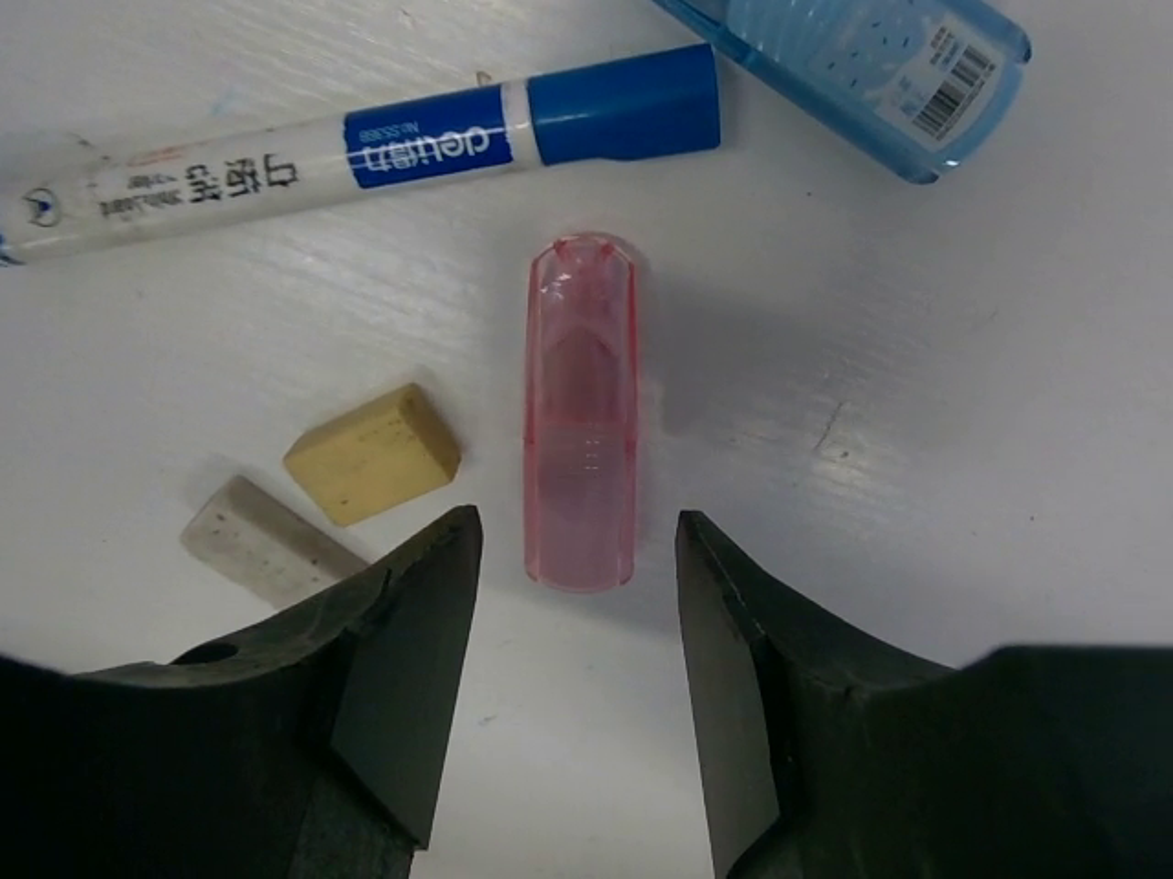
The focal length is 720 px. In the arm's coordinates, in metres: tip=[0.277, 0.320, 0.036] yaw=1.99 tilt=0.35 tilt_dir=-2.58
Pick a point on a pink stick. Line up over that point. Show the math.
Pink stick: pixel (581, 423)
Spot straight below the gripper: (581, 484)
Gap right in the image ≈ 0.000 m
Gap up in the image ≈ 0.015 m
Image right, in the arm's axes = (cos(yaw), sin(yaw)) = (cos(1.99), sin(1.99)) = (-0.407, 0.913)
Image up, in the arm's axes = (-sin(yaw), cos(yaw)) = (-0.913, -0.407)
Move = gap right × image right + gap up × image up = 0.000 × (-0.407, 0.913) + 0.015 × (-0.913, -0.407) = (-0.014, -0.006) m
New position = tip + move = (0.277, 0.320) + (-0.014, -0.006) = (0.263, 0.314) m
Distance to move = √((-0.014)² + (-0.006)²) = 0.015 m
Already lined up (within 0.02 m)? 0.015 < 0.02, so yes
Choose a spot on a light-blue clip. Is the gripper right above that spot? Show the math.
Light-blue clip: pixel (862, 55)
Spot straight below the gripper: (581, 484)
Gap right in the image ≈ 0.046 m
Gap up in the image ≈ 0.087 m
Image right, in the arm's axes = (cos(yaw), sin(yaw)) = (cos(1.99), sin(1.99)) = (-0.407, 0.913)
Image up, in the arm's axes = (-sin(yaw), cos(yaw)) = (-0.913, -0.407)
Move = gap right × image right + gap up × image up = 0.046 × (-0.407, 0.913) + 0.087 × (-0.913, -0.407) = (-0.098, 0.007) m
New position = tip + move = (0.277, 0.320) + (-0.098, 0.007) = (0.179, 0.327) m
Distance to move = √((-0.098)² + 0.007²) = 0.098 m
Lined up (within 0.02 m)? 0.098 ≥ 0.02, so no
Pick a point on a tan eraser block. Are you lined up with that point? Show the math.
Tan eraser block: pixel (374, 453)
Spot straight below the gripper: (581, 484)
Gap right in the image ≈ -0.045 m
Gap up in the image ≈ 0.010 m
Image right, in the arm's axes = (cos(yaw), sin(yaw)) = (cos(1.99), sin(1.99)) = (-0.407, 0.913)
Image up, in the arm's axes = (-sin(yaw), cos(yaw)) = (-0.913, -0.407)
Move = gap right × image right + gap up × image up = -0.045 × (-0.407, 0.913) + 0.010 × (-0.913, -0.407) = (0.009, -0.045) m
New position = tip + move = (0.277, 0.320) + (0.009, -0.045) = (0.286, 0.275) m
Distance to move = √(0.009² + (-0.045)²) = 0.046 m
Lined up (within 0.02 m)? 0.046 ≥ 0.02, so no
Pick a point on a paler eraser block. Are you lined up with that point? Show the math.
Paler eraser block: pixel (255, 537)
Spot straight below the gripper: (581, 484)
Gap right in the image ≈ -0.078 m
Gap up in the image ≈ -0.016 m
Image right, in the arm's axes = (cos(yaw), sin(yaw)) = (cos(1.99), sin(1.99)) = (-0.407, 0.913)
Image up, in the arm's axes = (-sin(yaw), cos(yaw)) = (-0.913, -0.407)
Move = gap right × image right + gap up × image up = -0.078 × (-0.407, 0.913) + (-0.016) × (-0.913, -0.407) = (0.046, -0.065) m
New position = tip + move = (0.277, 0.320) + (0.046, -0.065) = (0.323, 0.255) m
Distance to move = √(0.046² + (-0.065)²) = 0.080 m
Lined up (within 0.02 m)? 0.080 ≥ 0.02, so no
